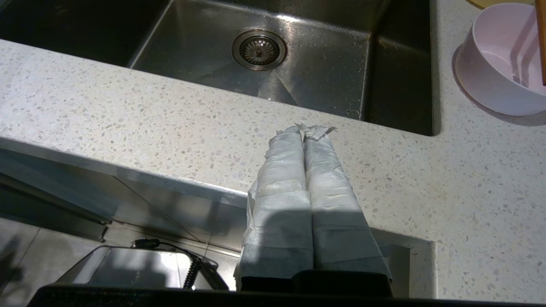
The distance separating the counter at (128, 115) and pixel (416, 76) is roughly 13.1 inches.
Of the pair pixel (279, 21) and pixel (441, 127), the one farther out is pixel (279, 21).
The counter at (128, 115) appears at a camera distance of 9.9 inches.
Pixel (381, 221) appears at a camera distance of 8.7 inches.
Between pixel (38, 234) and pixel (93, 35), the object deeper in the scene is pixel (38, 234).
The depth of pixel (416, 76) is 13.5 inches.
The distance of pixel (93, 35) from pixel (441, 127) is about 21.2 inches.
